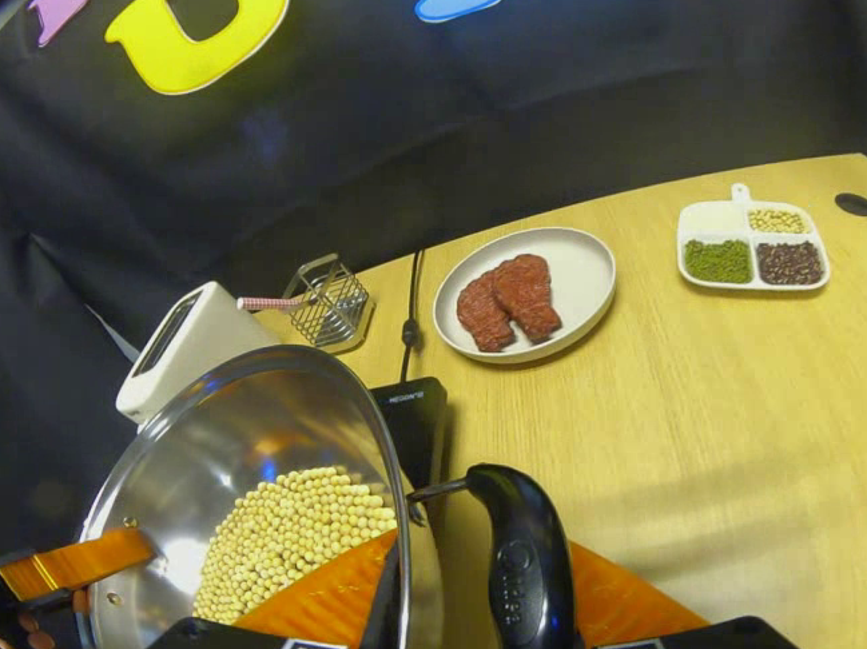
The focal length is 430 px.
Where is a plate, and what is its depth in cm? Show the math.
Position in the image: (581, 261)
Edge pixels: (434, 324), (615, 268)
Span in pixels = √((615 - 434)² + (324 - 268)²) = 189 px
Real span ≈ 21.2 cm
Distance = focal length × real span / span in pixels = 430 × 21.2 / 189 = 48.2 cm
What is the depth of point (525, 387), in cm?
40.3
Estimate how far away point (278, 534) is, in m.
0.20
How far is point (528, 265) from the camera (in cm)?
48.5
